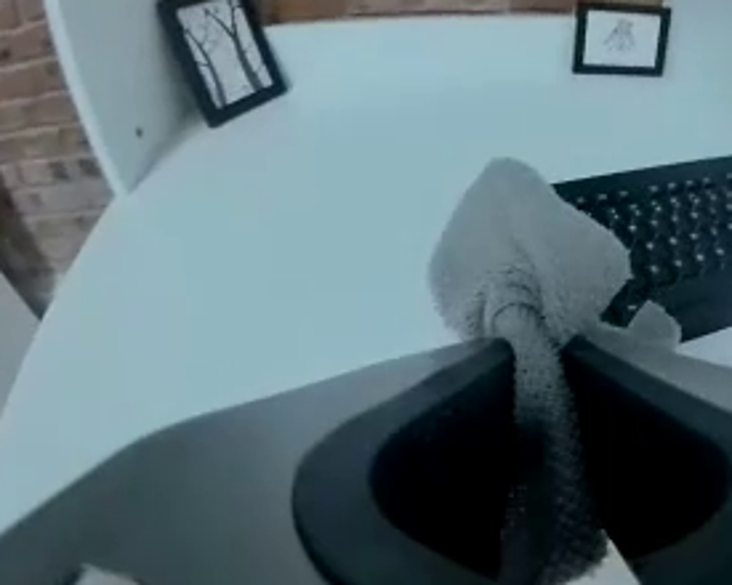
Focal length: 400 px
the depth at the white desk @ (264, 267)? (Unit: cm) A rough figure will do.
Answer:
about 31 cm
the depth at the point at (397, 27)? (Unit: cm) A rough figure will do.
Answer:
about 47 cm
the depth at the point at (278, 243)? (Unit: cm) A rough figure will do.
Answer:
about 33 cm
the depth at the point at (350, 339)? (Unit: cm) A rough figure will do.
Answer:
about 26 cm
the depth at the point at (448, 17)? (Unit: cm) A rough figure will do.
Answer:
about 45 cm
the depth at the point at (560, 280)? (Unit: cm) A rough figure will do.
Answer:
about 10 cm
